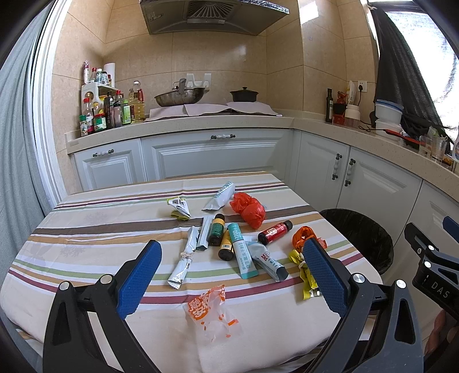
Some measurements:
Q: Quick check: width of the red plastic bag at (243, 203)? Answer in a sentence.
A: It's about 1.7 inches across.
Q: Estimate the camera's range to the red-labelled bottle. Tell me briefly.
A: Estimated at 11.3 inches.
